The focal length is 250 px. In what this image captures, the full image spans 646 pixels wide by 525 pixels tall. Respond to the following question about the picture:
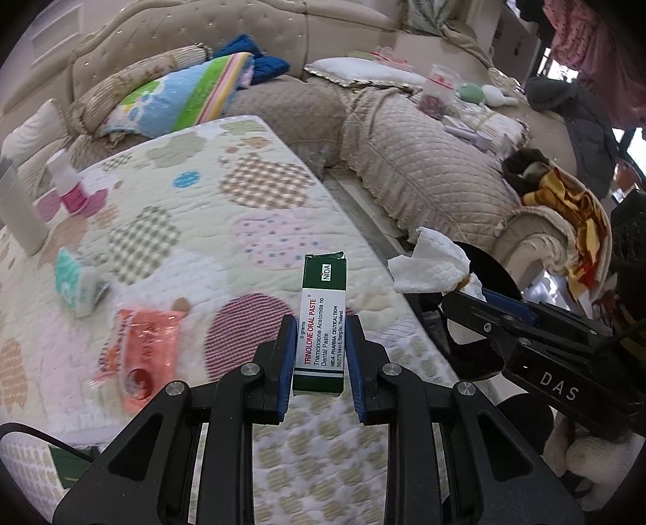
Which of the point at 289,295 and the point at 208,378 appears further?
the point at 289,295

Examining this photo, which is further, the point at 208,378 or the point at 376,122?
the point at 376,122

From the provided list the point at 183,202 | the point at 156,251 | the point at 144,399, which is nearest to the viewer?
the point at 144,399

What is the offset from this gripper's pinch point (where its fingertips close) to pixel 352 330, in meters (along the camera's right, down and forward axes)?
(0.014, -0.007, -0.028)

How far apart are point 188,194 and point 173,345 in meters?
0.21

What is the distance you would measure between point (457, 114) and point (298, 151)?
770mm

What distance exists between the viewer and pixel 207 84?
694 millimetres

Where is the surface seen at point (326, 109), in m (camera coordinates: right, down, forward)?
(0.031, -0.682, 0.950)

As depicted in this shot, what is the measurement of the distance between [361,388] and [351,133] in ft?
3.78

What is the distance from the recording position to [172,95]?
63.2cm

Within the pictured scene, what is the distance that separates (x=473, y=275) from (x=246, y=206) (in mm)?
253

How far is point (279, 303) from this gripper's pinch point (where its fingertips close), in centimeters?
9.8

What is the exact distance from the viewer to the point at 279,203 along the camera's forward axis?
0.30 m

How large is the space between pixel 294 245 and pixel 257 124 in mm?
323

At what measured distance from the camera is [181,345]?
18.5 cm

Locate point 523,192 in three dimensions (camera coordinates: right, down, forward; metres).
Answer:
(0.662, -0.232, 0.583)

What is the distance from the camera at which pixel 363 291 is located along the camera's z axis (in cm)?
24.1

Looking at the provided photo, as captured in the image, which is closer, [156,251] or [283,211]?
[156,251]

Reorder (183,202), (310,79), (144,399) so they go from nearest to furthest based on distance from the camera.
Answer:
(144,399) → (183,202) → (310,79)

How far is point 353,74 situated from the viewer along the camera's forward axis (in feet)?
3.33

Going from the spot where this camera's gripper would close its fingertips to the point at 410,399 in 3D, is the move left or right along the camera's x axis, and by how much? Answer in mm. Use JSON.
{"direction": "right", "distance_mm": 27}

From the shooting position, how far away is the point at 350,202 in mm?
1081

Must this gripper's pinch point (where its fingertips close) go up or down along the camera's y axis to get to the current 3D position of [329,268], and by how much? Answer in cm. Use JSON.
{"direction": "up", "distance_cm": 3.3}

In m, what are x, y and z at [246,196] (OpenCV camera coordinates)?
(-0.093, -0.085, 0.298)

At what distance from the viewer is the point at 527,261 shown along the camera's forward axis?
0.51 m

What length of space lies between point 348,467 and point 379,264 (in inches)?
8.13

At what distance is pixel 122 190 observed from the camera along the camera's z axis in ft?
0.94
